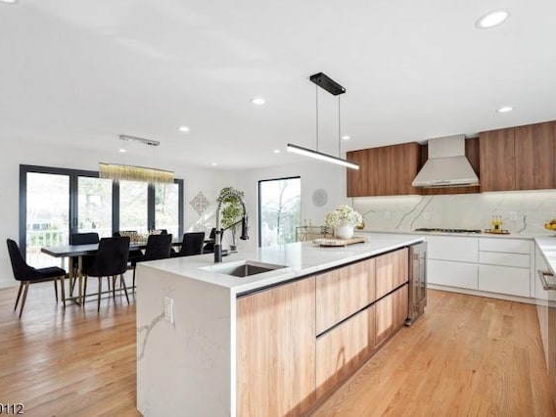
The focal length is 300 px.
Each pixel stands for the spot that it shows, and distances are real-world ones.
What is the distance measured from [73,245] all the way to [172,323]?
3818 mm

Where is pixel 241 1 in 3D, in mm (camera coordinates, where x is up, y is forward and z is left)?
(1115, 1598, 196)

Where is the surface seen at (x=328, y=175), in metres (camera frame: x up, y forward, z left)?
(0.74, 6.61, -1.14)

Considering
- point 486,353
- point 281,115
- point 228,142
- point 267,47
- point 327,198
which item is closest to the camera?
point 267,47

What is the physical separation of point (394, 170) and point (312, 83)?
298 centimetres

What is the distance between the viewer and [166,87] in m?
2.72

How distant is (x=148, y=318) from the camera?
1762 mm

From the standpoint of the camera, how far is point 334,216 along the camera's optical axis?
119 inches

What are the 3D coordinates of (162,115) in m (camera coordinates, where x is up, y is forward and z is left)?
(1.09, 3.48, 1.34)

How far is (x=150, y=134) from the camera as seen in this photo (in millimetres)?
4343

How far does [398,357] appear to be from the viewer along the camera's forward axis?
2488mm

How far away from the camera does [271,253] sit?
2.33 m

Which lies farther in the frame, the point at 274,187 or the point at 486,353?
the point at 274,187

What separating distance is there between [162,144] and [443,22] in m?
4.36

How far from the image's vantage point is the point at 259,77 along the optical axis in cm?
250

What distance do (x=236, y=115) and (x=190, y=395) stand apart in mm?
2862

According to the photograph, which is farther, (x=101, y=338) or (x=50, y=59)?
(x=101, y=338)

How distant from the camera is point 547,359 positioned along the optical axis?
6.86 feet

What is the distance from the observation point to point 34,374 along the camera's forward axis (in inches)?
89.0

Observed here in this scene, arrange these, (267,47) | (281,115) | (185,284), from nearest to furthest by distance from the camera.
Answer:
(185,284), (267,47), (281,115)

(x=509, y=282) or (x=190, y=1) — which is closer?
(x=190, y=1)

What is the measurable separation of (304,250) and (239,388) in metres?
1.36

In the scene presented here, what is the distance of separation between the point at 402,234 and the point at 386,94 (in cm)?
241
